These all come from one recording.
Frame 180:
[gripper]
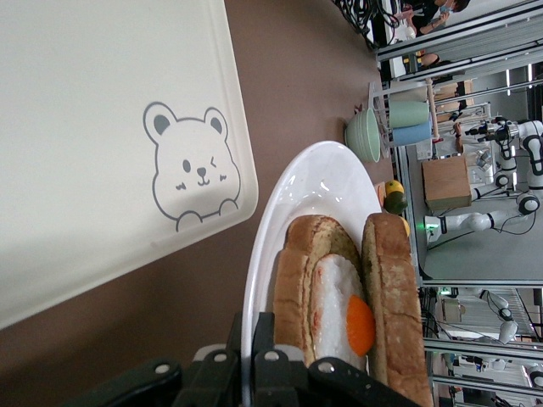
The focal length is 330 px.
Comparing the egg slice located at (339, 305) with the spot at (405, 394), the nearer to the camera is the spot at (405, 394).
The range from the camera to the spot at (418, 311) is 18.2 centimeters.
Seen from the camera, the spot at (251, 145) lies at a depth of 36.7 centimeters.
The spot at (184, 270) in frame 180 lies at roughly 25.7 centimeters from the camera.
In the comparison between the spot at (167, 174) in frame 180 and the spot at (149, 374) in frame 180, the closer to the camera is the spot at (149, 374) in frame 180.
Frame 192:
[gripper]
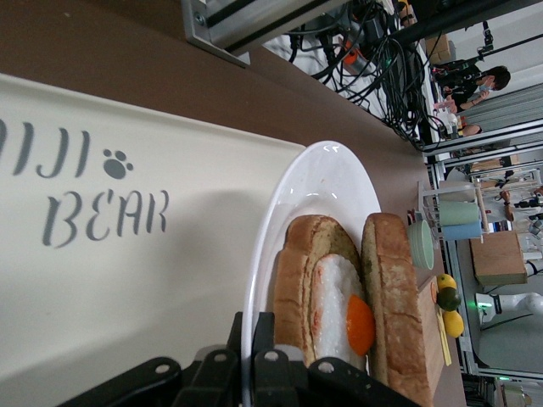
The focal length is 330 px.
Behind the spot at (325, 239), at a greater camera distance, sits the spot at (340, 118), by 36.1 centimeters.
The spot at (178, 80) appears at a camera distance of 26.9 centimeters.
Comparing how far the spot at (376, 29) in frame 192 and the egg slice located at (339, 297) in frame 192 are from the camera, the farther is the spot at (376, 29) in frame 192.
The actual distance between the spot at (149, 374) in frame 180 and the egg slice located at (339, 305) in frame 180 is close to 11.8 centimeters.
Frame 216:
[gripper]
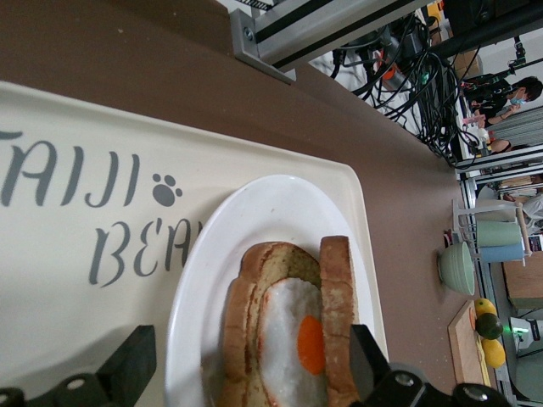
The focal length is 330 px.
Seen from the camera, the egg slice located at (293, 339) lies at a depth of 20.5 centimeters.
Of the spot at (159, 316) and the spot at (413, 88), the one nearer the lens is the spot at (159, 316).
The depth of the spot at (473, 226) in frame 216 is 96.0 centimeters.
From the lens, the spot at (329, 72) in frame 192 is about 53.5 centimeters away.
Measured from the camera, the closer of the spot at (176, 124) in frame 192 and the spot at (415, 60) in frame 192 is the spot at (176, 124) in frame 192.
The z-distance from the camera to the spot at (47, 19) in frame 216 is 15.6 centimeters.
